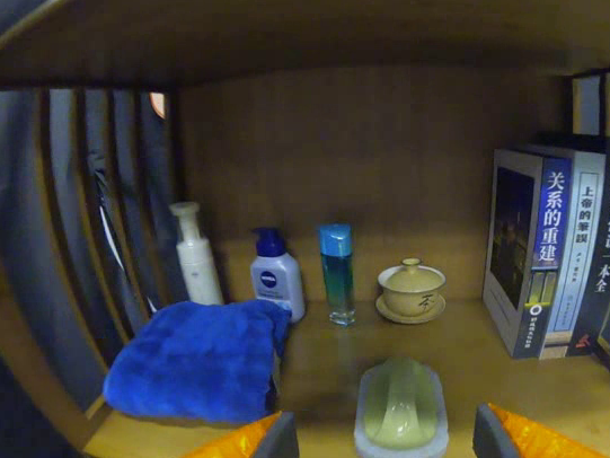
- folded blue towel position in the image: 200,361
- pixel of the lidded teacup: 410,290
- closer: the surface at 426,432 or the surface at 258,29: The surface at 426,432.
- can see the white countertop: No.
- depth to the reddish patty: No reddish patty in this image.
